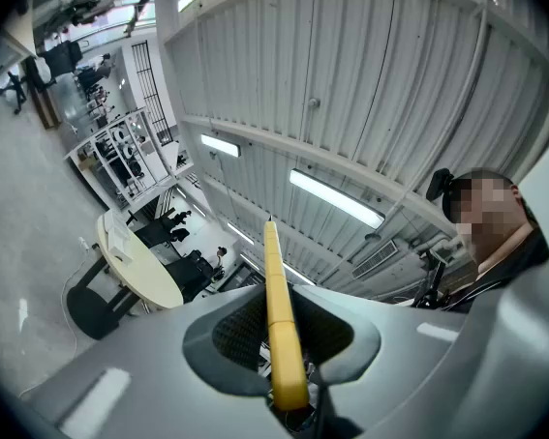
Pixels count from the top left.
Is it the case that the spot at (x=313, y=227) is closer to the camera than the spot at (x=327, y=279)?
yes

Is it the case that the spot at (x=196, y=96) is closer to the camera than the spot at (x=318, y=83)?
no

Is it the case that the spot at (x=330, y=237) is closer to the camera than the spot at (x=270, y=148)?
no

